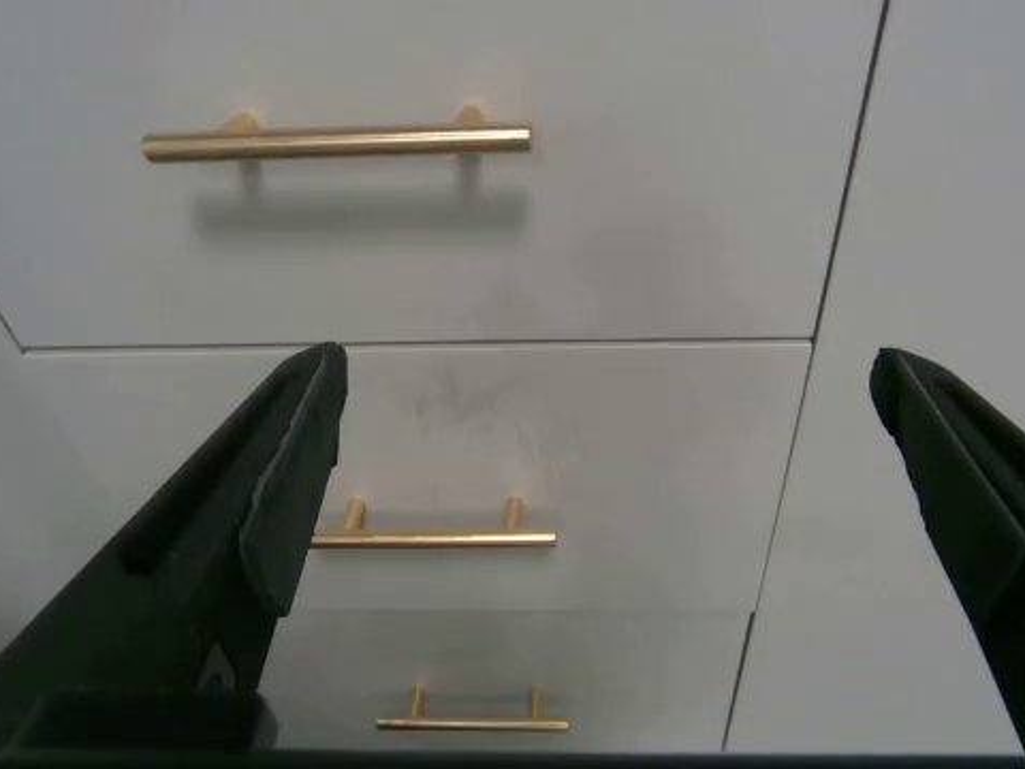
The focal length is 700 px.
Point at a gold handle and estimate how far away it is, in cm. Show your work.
Position in the image: (468, 137)
Opposite edges: (141, 140), (530, 128)
Apparent span = √((530 - 141)² + (140 - 128)²) = 389 px
Actual span ≈ 15.1 cm
Distance from the camera = focal length · actual span / apparent span = 700 · 15.1 / 389 = 27.2 cm
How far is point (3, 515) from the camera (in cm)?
45.0
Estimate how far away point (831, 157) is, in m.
0.302
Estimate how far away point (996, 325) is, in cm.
36.6
